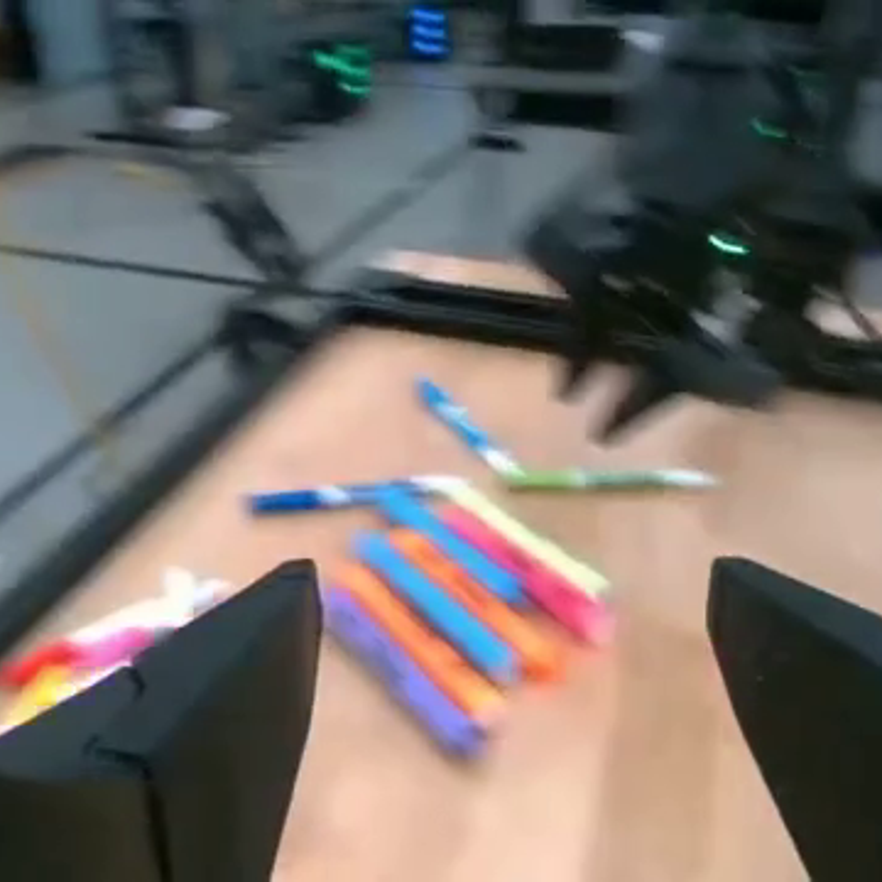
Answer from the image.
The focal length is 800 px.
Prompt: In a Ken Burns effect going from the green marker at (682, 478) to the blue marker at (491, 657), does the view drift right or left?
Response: Left

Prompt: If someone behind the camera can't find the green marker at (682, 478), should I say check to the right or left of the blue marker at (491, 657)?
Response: Right

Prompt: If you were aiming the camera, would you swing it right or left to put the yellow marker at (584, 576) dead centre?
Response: Right

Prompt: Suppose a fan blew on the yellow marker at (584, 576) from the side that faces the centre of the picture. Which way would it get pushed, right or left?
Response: Right

